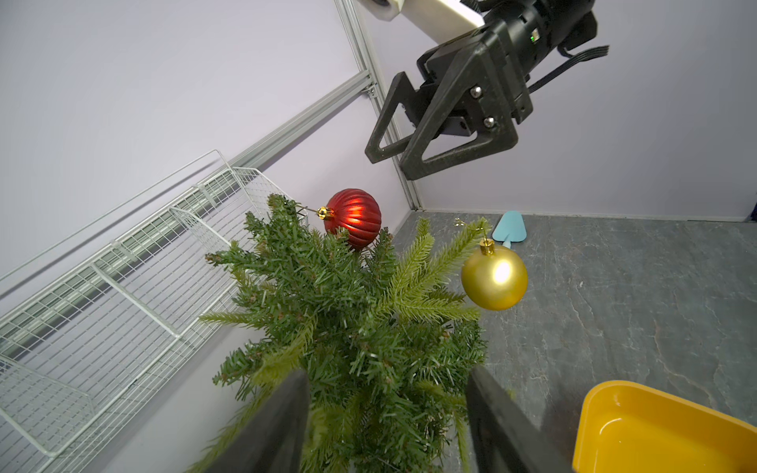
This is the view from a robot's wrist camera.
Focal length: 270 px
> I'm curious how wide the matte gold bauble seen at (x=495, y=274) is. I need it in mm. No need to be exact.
57 millimeters
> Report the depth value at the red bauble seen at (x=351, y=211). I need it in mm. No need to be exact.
249 millimeters or so.
